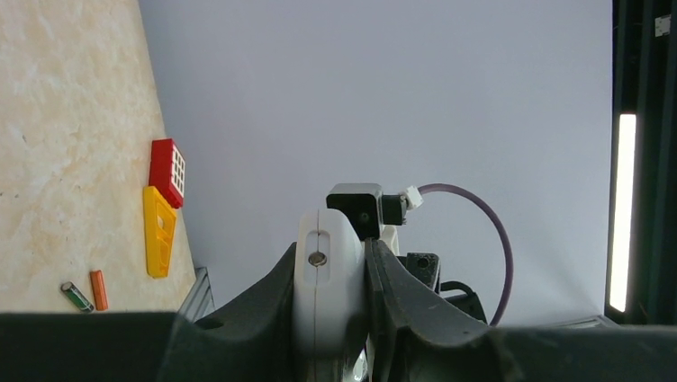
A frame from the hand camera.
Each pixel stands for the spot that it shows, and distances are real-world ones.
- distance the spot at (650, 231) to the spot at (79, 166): 104.0 inches
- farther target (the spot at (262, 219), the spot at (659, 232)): the spot at (659, 232)
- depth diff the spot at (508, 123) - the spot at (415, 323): 29.7 inches
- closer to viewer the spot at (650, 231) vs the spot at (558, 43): the spot at (558, 43)
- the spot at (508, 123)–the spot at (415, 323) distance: 33.4 inches
